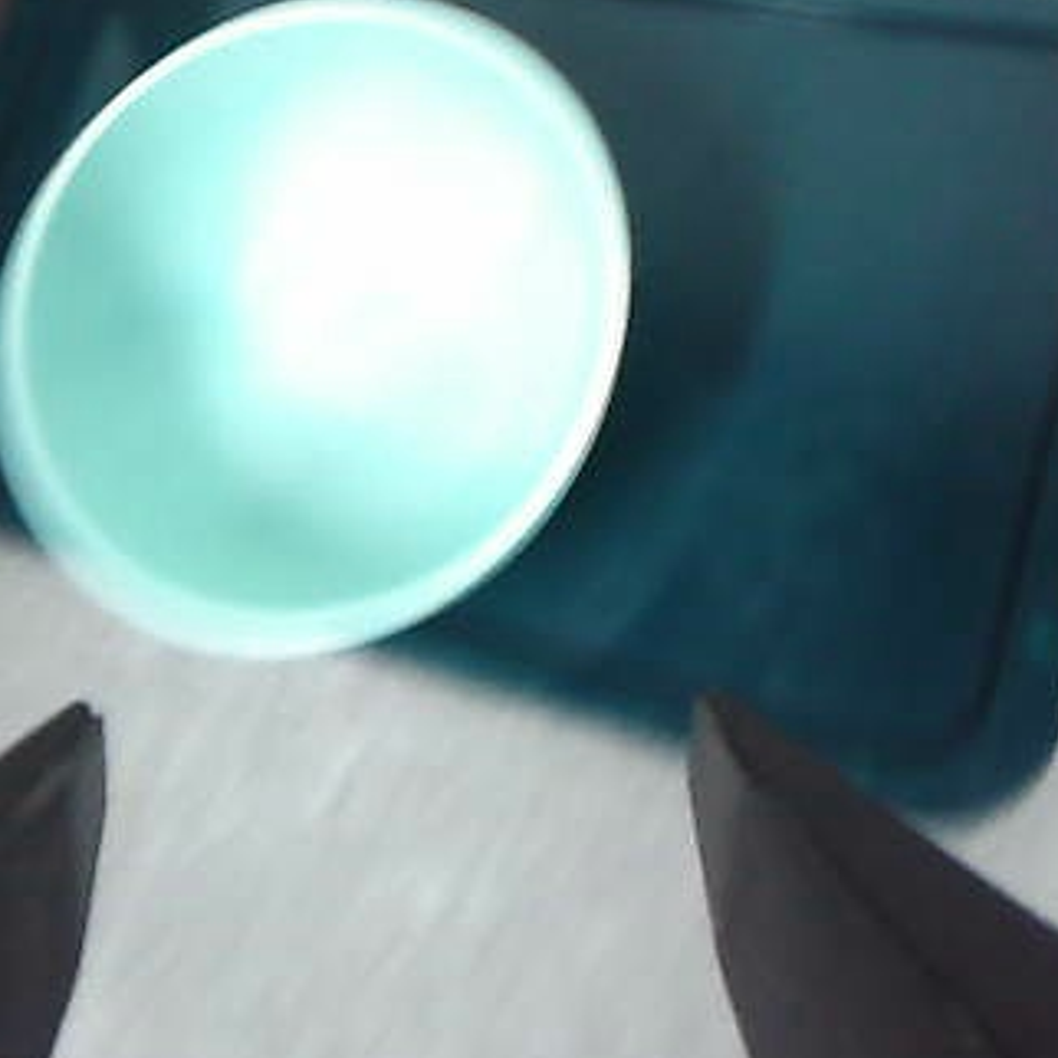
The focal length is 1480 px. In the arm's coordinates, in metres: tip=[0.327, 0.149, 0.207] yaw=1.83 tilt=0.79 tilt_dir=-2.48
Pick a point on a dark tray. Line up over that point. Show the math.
Dark tray: pixel (901, 182)
Where the gripper would land: (727, 848)
Error right in the picture ~ 0.044 m
Error up in the picture ~ 0.127 m
Picture right, in the arm's axes = (cos(yaw), sin(yaw)) = (cos(1.83), sin(1.83)) = (-0.256, 0.967)
Picture up, in the arm's axes = (-sin(yaw), cos(yaw)) = (-0.967, -0.256)
Move = error right * picture right + error up * picture up = 0.044 * (-0.256, 0.967) + 0.127 * (-0.967, -0.256) = (-0.134, 0.010) m
Goal = tip + move = (0.327, 0.149) + (-0.134, 0.010) = (0.193, 0.159) m
Distance to move = sqrt((-0.134)**2 + 0.010**2) = 0.134 m
Lined up to begin with (within 0.02 m)? 0.134 >= 0.02, so no
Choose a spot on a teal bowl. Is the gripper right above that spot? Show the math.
Teal bowl: pixel (310, 313)
Where the gripper would land: (727, 848)
Error right in the picture ~ -0.080 m
Error up in the picture ~ 0.112 m
Picture right, in the arm's axes = (cos(yaw), sin(yaw)) = (cos(1.83), sin(1.83)) = (-0.256, 0.967)
Picture up, in the arm's axes = (-sin(yaw), cos(yaw)) = (-0.967, -0.256)
Move = error right * picture right + error up * picture up = -0.080 * (-0.256, 0.967) + 0.112 * (-0.967, -0.256) = (-0.088, -0.106) m
Goal = tip + move = (0.327, 0.149) + (-0.088, -0.106) = (0.239, 0.043) m
Distance to move = sqrt((-0.088)**2 + (-0.106)**2) = 0.138 m
Lined up (within 0.02 m)? 0.138 >= 0.02, so no
